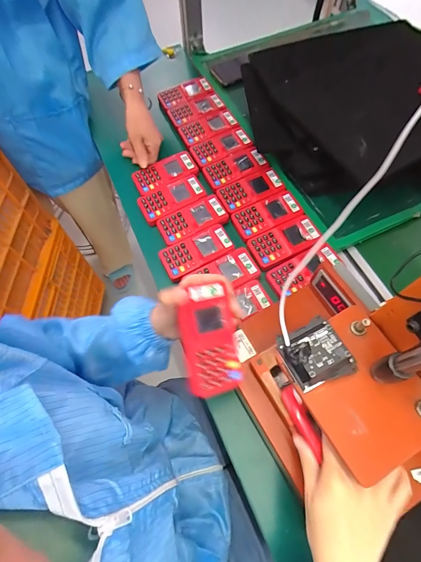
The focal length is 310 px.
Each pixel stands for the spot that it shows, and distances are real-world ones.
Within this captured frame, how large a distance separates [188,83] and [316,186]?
0.393 metres

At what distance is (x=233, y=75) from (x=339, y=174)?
36.0 centimetres

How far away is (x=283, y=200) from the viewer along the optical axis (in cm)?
57.1

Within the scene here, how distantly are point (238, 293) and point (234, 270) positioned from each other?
0.041 m

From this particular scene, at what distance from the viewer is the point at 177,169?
0.606m

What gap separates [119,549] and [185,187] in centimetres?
51.5

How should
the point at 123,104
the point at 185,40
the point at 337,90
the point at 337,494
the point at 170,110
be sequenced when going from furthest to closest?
the point at 185,40 > the point at 170,110 > the point at 123,104 > the point at 337,90 > the point at 337,494

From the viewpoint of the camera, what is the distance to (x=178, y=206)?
0.573 meters

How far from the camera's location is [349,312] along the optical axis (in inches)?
13.38

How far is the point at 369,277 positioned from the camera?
56.6 centimetres

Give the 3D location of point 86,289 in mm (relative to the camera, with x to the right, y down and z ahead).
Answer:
(-403, 26, 1023)

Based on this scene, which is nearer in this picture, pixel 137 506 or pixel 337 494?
pixel 137 506

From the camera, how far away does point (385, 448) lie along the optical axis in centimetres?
28.0

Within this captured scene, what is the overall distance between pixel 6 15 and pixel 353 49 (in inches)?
23.28

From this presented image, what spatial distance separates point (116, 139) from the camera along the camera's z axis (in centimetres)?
64.1

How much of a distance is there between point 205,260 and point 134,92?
33.8cm

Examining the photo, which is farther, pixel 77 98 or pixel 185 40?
pixel 185 40

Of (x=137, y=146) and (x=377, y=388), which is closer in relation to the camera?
(x=377, y=388)

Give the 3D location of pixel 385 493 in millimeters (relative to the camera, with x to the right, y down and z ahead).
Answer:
(162, 196, 291)

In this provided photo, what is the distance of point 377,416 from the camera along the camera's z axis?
29.2 cm

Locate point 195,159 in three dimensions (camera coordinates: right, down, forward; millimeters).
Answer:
(-30, -239, 620)

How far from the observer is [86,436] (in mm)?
269

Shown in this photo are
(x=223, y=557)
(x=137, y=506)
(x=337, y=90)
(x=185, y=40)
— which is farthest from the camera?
(x=185, y=40)
